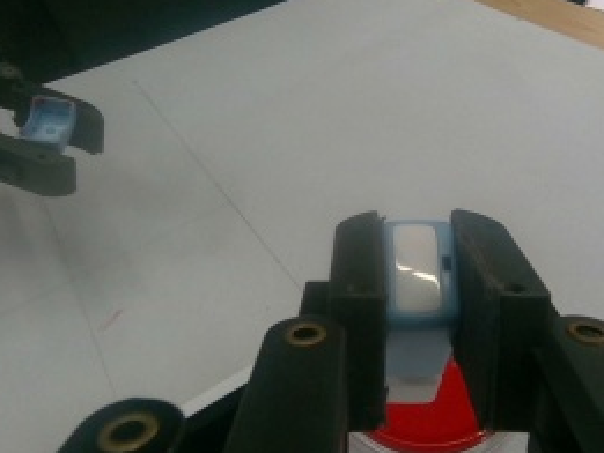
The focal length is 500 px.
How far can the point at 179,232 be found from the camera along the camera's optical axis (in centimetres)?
29.4

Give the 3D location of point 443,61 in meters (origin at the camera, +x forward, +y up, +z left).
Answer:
(0.378, 0.128, -0.110)

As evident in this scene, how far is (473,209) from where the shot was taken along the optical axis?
0.861 feet

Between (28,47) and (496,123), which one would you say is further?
(28,47)

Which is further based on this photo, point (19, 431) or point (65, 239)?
point (65, 239)

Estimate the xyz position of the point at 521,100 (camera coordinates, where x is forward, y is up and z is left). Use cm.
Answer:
(32.5, 8.6, -15.0)

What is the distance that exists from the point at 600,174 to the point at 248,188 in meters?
0.20

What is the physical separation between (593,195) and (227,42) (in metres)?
0.34

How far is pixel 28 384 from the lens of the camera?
0.787 feet

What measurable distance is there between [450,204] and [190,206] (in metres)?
0.15

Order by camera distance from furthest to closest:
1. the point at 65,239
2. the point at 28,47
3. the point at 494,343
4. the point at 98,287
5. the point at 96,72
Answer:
1. the point at 28,47
2. the point at 96,72
3. the point at 65,239
4. the point at 98,287
5. the point at 494,343

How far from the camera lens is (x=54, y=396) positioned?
0.765 ft

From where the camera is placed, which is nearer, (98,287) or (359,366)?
(359,366)

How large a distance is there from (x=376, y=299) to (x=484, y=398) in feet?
0.08

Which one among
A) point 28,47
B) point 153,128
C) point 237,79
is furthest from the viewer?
point 28,47

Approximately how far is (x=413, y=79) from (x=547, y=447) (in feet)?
1.10

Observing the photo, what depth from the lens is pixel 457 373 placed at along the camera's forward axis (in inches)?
7.34

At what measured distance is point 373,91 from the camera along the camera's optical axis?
36.4cm

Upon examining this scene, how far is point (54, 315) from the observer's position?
267 mm

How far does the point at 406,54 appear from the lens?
395 mm

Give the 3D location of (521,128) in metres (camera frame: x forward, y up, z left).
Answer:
(0.303, 0.063, -0.140)

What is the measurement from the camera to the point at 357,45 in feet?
1.37

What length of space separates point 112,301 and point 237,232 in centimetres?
7.1
